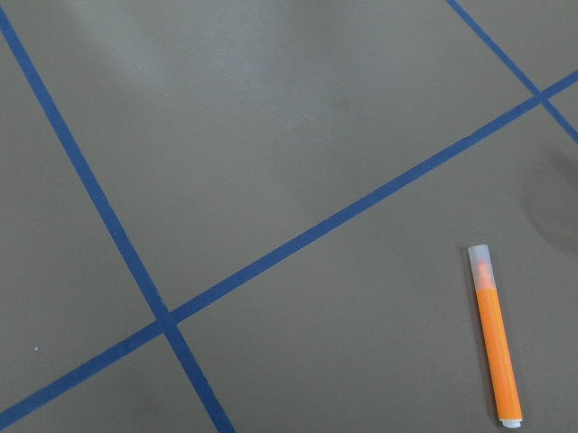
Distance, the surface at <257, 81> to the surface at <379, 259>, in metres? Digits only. 0.191
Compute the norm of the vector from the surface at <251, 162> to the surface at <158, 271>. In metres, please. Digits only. 0.115
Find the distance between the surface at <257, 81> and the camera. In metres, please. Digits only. 0.378
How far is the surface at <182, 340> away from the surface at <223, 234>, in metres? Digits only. 0.083
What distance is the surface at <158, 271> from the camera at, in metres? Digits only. 0.313
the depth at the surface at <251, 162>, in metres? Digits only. 0.351
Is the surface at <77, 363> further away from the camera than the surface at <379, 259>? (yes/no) no
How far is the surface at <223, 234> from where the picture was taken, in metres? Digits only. 0.328
